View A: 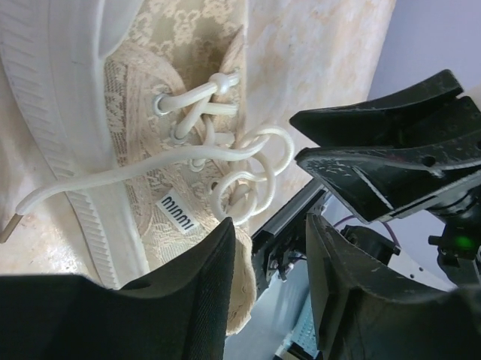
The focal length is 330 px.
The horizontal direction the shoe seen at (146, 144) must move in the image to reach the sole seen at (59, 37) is left.
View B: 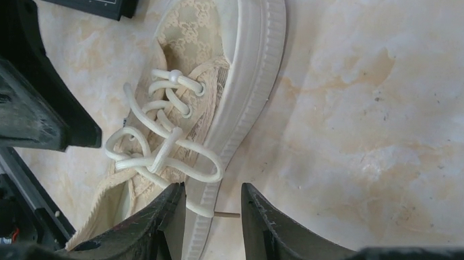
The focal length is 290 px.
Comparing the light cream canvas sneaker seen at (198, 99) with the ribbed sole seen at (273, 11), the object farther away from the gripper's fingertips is the ribbed sole.
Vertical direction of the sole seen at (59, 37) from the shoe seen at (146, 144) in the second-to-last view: up
